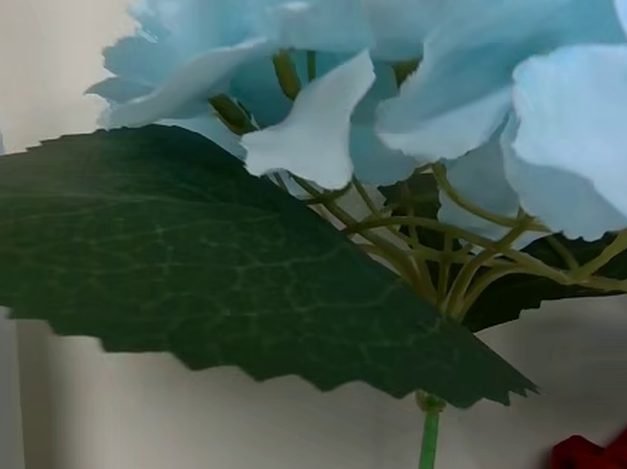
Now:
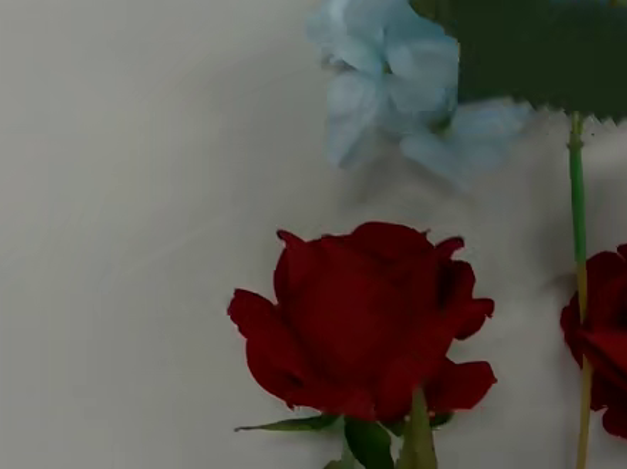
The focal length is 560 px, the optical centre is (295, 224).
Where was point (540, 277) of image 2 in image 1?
out of view
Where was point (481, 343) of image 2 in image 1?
out of view
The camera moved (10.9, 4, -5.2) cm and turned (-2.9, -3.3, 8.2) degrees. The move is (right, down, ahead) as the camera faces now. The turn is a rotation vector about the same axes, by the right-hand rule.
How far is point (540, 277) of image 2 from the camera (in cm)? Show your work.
Same point in image 1: out of view, so can't triangulate
Estimated depth: about 23.6 cm
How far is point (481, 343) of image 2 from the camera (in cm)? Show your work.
Same point in image 1: out of view, so can't triangulate
Estimated depth: about 23.2 cm
